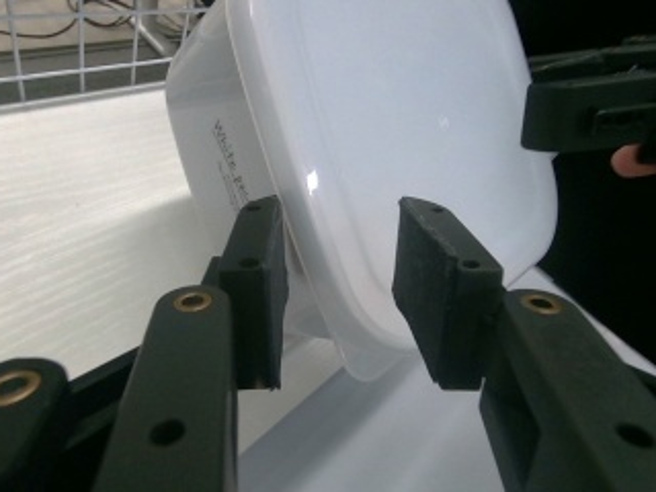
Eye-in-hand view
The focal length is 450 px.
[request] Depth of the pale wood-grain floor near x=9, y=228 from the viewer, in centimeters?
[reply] About 35.1 cm from the camera.
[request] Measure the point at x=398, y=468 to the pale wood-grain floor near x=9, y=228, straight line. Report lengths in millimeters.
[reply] I'd say 371 mm.
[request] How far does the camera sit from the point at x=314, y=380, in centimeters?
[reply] 35.8 cm, roughly.
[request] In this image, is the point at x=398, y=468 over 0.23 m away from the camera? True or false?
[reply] True.
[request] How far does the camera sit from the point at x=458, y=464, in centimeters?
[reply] The camera is 37.7 cm from the point at x=458, y=464.
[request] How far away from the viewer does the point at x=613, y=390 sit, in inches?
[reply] 2.3 in.
